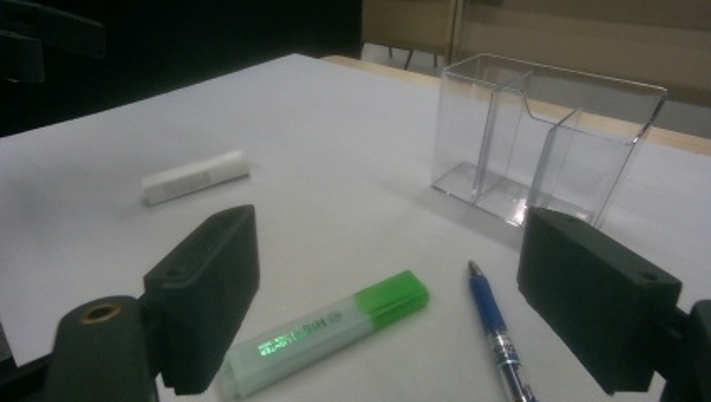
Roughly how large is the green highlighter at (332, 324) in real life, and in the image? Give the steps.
Real size ≈ 12.0 cm
Edge pixels: (220, 381), (419, 281)
Size in the image = √((419 − 220)² + (381 − 281)²) = 223 px
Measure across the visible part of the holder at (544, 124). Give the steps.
Real size ≈ 12.2 cm
Edge pixels: (437, 127), (625, 163)
Size in the image = √((625 − 437)² + (163 − 127)²) = 191 px
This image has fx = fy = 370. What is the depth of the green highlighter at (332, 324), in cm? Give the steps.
Depth = focal length × real size ÷ size in the image = 370 × 12.0 ÷ 223 = 19.9 cm
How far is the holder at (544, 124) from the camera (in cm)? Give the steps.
Depth = focal length × real size ÷ size in the image = 370 × 12.2 ÷ 191 = 23.6 cm
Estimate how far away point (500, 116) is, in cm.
24.4
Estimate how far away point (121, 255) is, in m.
0.264
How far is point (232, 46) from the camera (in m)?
1.075
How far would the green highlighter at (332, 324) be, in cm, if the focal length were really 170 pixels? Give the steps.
Depth = focal length × real size ÷ size in the image = 170 × 12.0 ÷ 223 = 9.1 cm
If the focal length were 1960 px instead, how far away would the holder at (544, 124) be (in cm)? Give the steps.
Depth = focal length × real size ÷ size in the image = 1960 × 12.2 ÷ 191 = 125.2 cm
